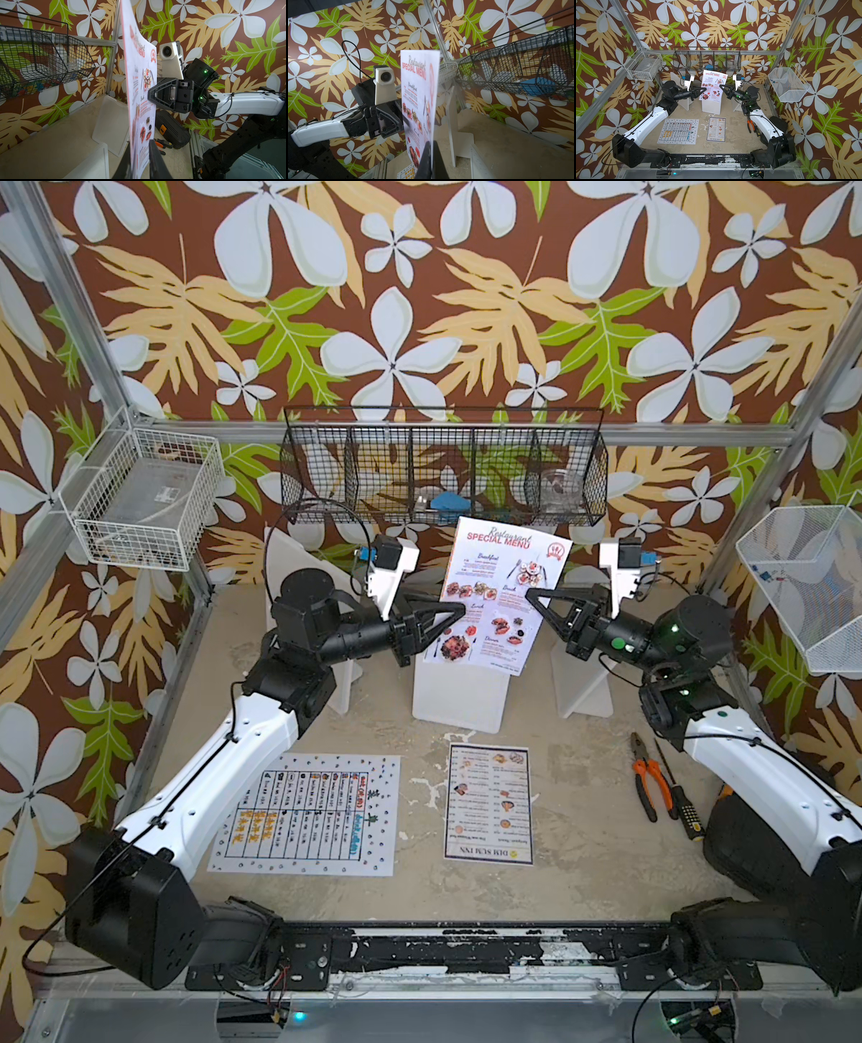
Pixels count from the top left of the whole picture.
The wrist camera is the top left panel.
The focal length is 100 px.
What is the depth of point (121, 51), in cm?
75.9
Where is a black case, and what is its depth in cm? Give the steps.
Pixel: (171, 128)
Edges: (163, 136), (178, 121)
Size in pixels = √((178 − 163)² + (136 − 121)²) = 21 px
True size ≈ 14.3 cm
Depth = focal length × true size / size in pixels = 100 × 14.3 / 21 = 68.1 cm
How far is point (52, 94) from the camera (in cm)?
46.9
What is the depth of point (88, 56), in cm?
58.2
